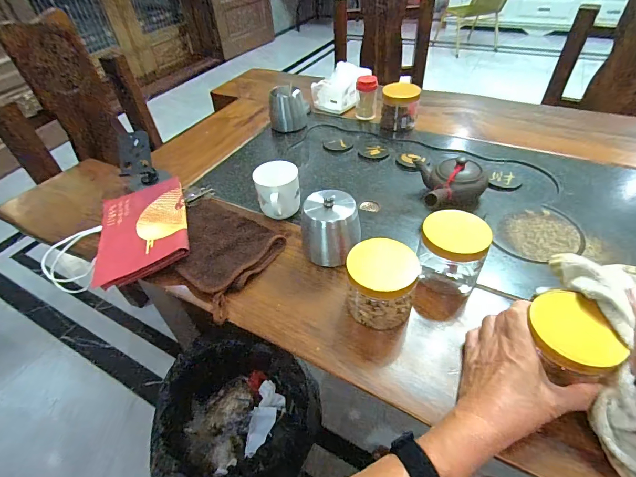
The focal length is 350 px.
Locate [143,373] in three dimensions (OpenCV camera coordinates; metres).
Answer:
(-0.550, 0.425, 1.095)

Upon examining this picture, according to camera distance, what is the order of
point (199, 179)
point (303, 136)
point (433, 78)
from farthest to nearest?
point (433, 78) > point (303, 136) > point (199, 179)

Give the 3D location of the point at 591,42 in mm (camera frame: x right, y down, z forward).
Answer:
(886, -636, 1132)

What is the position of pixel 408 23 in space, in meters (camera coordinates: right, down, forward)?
(0.377, -0.890, 1.446)

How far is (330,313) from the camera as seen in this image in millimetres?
457

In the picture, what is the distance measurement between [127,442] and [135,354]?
357mm

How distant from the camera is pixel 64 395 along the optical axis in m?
1.086

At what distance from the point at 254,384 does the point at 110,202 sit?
526 millimetres

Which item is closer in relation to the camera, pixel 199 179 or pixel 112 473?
pixel 199 179

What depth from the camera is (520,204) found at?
0.583 metres

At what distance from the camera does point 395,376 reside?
0.394 m

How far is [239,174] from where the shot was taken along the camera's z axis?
2.324ft

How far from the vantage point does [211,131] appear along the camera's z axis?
0.842 metres

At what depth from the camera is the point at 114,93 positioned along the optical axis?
1128 mm

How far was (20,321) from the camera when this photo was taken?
4.025 feet

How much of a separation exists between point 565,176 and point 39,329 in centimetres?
158.4

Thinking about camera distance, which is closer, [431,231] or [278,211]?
[431,231]

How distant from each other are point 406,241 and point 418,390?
22.9cm

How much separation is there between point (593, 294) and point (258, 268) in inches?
15.56

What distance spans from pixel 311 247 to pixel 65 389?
1.076 metres

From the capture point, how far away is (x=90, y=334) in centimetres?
127.6

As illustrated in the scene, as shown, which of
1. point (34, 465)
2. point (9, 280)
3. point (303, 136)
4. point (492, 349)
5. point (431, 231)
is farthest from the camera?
point (9, 280)

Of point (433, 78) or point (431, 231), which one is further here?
point (433, 78)
